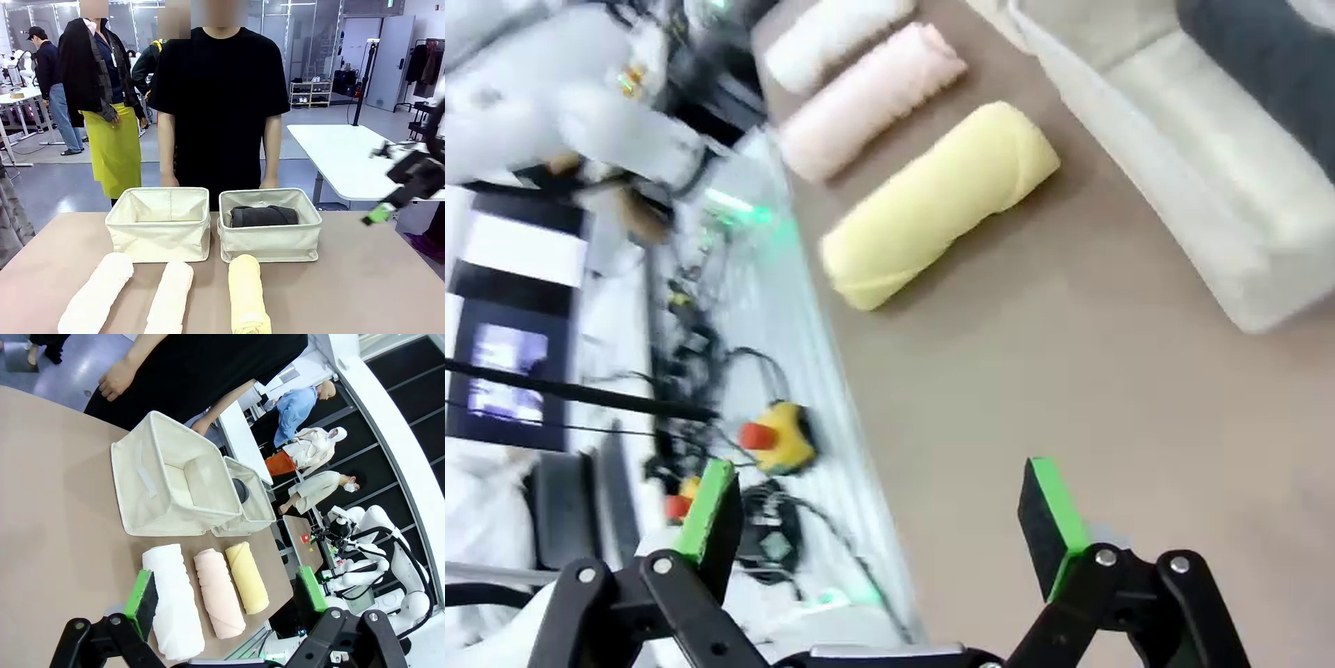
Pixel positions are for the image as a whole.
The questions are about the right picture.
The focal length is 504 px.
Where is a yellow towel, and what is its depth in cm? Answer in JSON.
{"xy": [938, 202], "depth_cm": 37.9}
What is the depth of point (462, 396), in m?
0.76
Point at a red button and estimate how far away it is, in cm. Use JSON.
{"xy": [772, 435], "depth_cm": 65.0}
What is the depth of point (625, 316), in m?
1.07
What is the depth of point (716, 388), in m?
0.86
